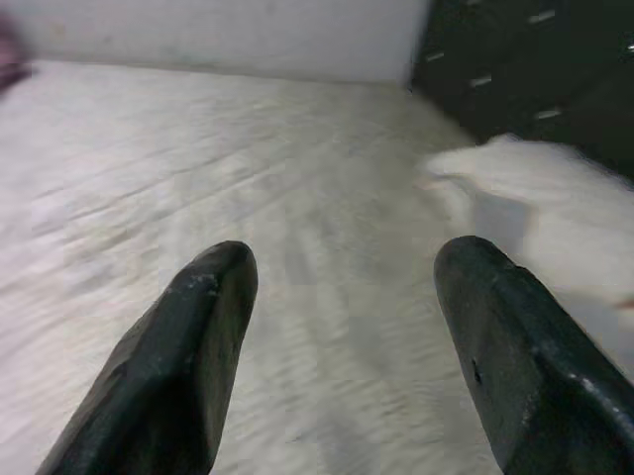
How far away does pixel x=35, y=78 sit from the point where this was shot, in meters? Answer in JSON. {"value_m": 1.074}
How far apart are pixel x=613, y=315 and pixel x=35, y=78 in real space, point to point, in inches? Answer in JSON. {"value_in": 53.8}
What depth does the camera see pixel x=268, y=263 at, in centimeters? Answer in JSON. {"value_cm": 63.9}
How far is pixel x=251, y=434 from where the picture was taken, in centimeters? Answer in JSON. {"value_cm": 42.5}
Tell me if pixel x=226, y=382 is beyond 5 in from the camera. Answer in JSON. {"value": false}
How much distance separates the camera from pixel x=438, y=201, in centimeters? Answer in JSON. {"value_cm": 87.3}
